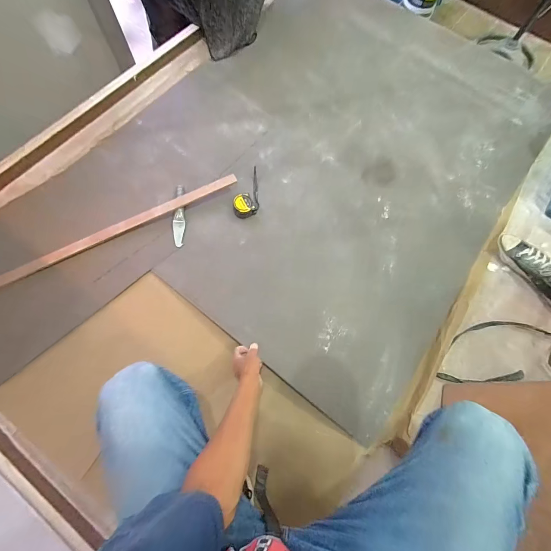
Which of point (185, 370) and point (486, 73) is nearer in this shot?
point (185, 370)

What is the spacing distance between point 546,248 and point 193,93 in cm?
135.6

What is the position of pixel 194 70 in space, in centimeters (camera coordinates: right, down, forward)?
(-32.3, -81.7, 108.7)

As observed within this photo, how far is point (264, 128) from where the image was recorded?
3.310 ft

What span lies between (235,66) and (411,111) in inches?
27.86

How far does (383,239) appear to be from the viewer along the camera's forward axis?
0.872 m

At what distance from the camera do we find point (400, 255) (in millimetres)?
856

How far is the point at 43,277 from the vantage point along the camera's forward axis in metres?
0.798

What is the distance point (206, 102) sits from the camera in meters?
1.039

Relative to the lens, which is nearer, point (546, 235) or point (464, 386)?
point (464, 386)

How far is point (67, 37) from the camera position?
117.2cm

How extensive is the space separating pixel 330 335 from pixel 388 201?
1.671 feet

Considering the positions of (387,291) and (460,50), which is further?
(460,50)

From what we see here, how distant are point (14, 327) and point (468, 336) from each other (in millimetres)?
1299

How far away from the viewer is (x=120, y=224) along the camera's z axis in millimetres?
819

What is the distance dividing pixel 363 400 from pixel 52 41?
1814mm

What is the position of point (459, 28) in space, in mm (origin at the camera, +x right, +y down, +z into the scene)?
(1176, -1578, 1744)

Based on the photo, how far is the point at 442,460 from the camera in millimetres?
365

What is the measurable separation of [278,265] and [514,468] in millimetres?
603

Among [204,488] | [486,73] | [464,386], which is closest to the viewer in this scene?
[204,488]

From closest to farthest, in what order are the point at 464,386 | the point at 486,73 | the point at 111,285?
the point at 464,386 < the point at 111,285 < the point at 486,73

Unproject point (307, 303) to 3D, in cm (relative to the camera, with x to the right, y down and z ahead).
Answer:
(9.1, 7.9, 77.5)

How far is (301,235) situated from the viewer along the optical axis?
835mm
